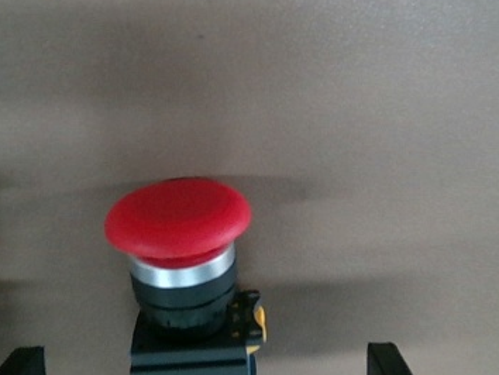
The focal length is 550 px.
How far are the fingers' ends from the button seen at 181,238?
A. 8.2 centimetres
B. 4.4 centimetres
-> B
